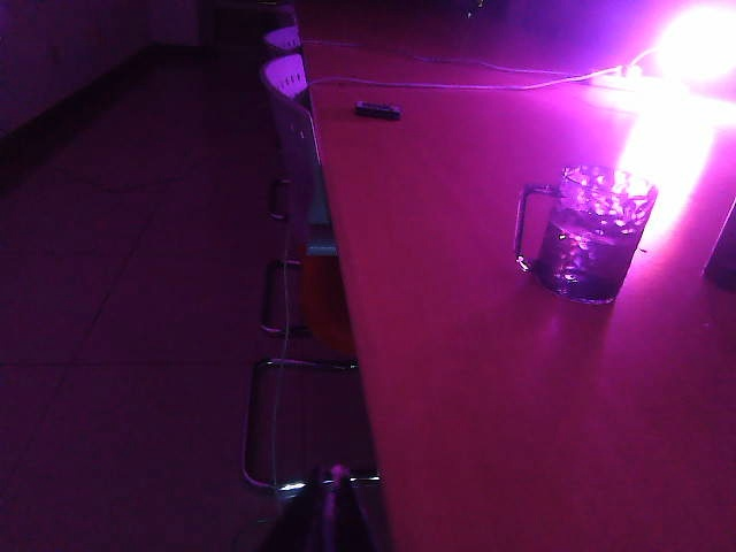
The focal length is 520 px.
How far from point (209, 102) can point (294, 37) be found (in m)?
2.386

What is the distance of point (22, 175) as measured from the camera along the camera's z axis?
227.7cm

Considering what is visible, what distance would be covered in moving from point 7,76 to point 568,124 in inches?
101.58

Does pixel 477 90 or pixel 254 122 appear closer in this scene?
pixel 477 90

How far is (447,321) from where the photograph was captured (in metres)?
0.386

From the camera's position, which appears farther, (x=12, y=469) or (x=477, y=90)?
(x=477, y=90)

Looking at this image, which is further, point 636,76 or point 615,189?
point 636,76

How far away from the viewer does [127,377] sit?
1.298 meters

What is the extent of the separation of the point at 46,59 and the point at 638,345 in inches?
128.75

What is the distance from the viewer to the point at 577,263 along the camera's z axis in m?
0.417

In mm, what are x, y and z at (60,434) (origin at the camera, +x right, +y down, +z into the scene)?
(-685, 338, 1131)

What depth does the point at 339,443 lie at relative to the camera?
119.1 cm

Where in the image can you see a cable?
(437, 85)

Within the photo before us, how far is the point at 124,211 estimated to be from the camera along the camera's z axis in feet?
6.840

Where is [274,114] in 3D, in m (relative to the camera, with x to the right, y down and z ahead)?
(-0.147, -0.231, 0.742)

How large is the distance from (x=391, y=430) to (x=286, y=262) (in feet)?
5.207

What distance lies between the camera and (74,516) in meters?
0.975

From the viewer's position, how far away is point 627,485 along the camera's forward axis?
10.65 inches
